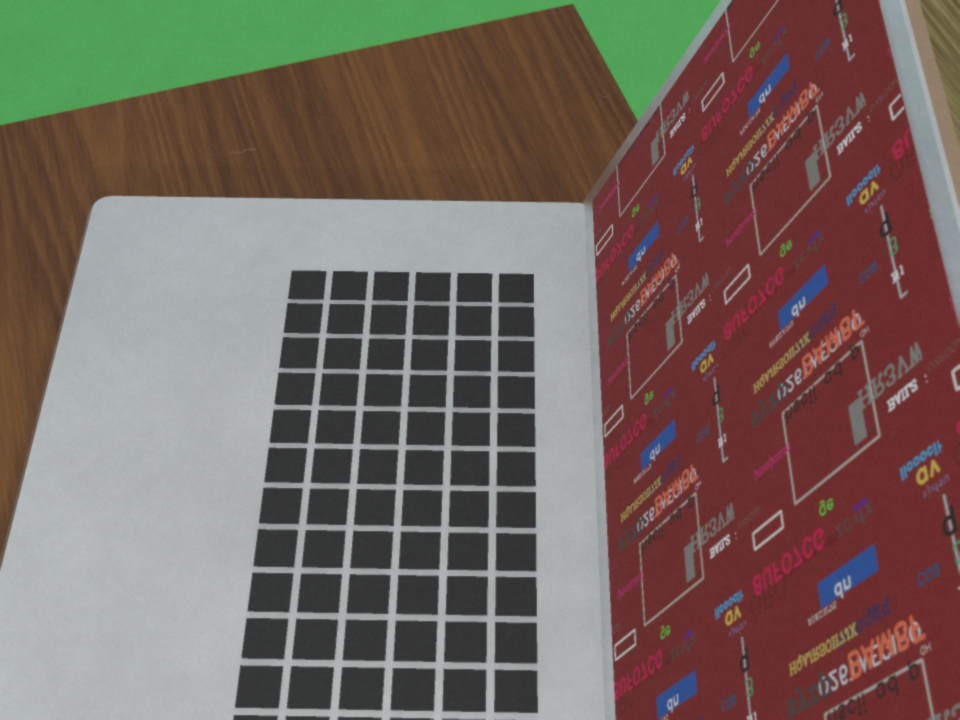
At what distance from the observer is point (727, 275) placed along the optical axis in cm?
46.0

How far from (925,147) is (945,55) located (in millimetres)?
418

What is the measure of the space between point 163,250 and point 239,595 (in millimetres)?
182

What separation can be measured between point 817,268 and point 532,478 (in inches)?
6.69

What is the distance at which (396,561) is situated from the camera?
1.670 feet

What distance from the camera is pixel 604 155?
65.4cm

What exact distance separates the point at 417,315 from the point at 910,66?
0.259 meters

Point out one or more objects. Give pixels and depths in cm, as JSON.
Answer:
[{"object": "laptop", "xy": [527, 426], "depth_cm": 54.4}]

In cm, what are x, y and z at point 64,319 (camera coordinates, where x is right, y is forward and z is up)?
(-18.5, 57.7, 1.8)

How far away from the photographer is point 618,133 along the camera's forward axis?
663mm

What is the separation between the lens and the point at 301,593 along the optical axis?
50.0 centimetres

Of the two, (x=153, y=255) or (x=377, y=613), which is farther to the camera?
(x=153, y=255)

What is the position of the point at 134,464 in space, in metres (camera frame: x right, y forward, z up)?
(-0.143, 0.534, -0.043)

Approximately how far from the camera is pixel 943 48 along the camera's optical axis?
74.1cm

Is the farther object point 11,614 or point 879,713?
point 11,614

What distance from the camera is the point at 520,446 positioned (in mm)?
540

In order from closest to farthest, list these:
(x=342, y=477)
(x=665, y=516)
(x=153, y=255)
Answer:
(x=665, y=516), (x=342, y=477), (x=153, y=255)

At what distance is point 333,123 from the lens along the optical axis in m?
0.666
